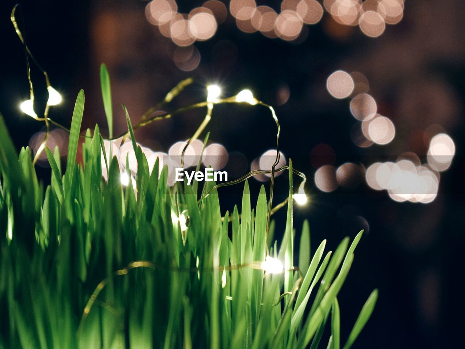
How far is the grass blade seen at (75,131) from where the picture was taken?

267 mm

